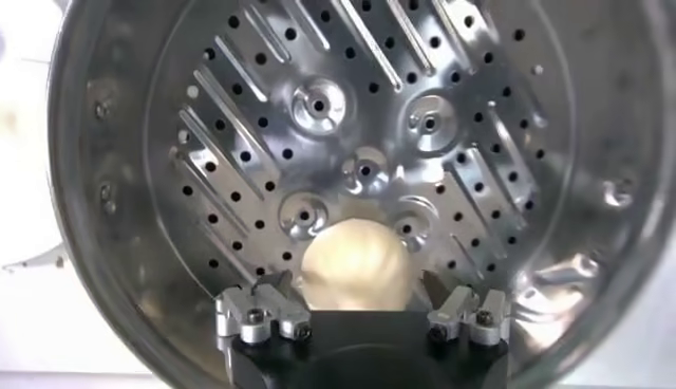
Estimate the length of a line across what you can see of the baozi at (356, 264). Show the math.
True size ≈ 7.4 cm
Endpoints: (301, 264), (410, 264)
Size in the image = 410 - 301 = 109 px
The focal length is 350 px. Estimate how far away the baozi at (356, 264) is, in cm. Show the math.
Depth = focal length × true size / size in the image = 350 × 7.4 / 109 = 23.8 cm
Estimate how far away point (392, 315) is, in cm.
16.3
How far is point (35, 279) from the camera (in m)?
0.39
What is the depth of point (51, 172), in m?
0.15
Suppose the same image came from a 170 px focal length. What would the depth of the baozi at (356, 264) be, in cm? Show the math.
Depth = focal length × true size / size in the image = 170 × 7.4 / 109 = 11.5 cm
